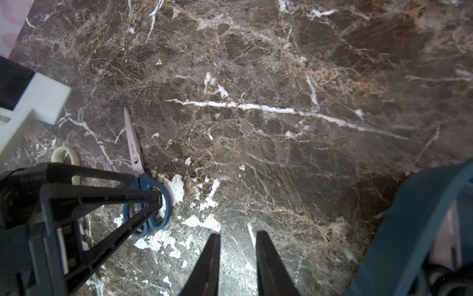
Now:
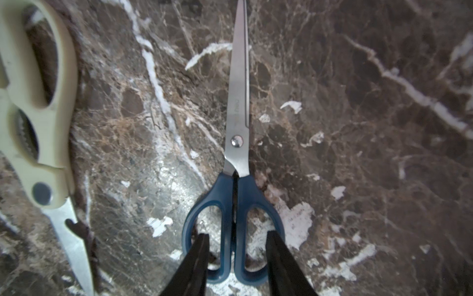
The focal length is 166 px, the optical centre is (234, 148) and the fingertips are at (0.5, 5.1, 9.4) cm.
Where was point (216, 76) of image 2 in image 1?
[125, 140]
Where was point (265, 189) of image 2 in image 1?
[157, 177]
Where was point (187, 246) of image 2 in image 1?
[127, 217]
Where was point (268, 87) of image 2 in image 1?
[144, 133]
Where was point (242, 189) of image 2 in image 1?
[142, 182]
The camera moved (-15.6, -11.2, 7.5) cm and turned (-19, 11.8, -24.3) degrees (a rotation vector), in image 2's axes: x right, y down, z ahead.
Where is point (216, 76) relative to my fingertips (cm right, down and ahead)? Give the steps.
Match in image 1: (125, 140)
Lens distortion: small
With the camera's turn undone = (125, 140) rotated by (19, -11.8, 24.3) degrees = (79, 5)
Shift in x = 79 - 216 = -137 px
Pixels from centre = 79 - 234 = -155 px
Depth = (focal length * move right - pixels from centre * move ahead) / shift = (166 * (-15.6) - (-155) * 7.5) / (-137) = (-2589.6 - (-1162.5)) / (-137) = -1427.1 / (-137) = 10.4 cm
Right of the camera: about -1.1 cm
Down from the camera: about -4.2 cm
From the fingertips = (right, down, depth) - fingertips = (-1.1, -4.2, 10.4) - (0.5, 5.1, 9.4) = (-1.6, -9.3, 1.0) cm
Between the fingers? no
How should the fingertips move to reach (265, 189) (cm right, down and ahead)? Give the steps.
Match in image 1: (157, 177)
Lens distortion: small
With the camera's turn undone = (157, 177) rotated by (19, -11.8, 24.3) degrees = (114, 75)
Shift in x = 114 - 265 = -151 px
Pixels from centre = 114 - 234 = -120 px
Depth = (focal length * move right - pixels from centre * move ahead) / shift = (166 * (-15.6) - (-120) * 7.5) / (-151) = (-2589.6 - (-900)) / (-151) = -1689.6 / (-151) = 11.2 cm
Right of the camera: about 2.1 cm
Down from the camera: about 2.6 cm
From the fingertips = (right, down, depth) - fingertips = (2.1, 2.6, 11.2) - (0.5, 5.1, 9.4) = (1.6, -2.5, 1.8) cm
Between the fingers? no
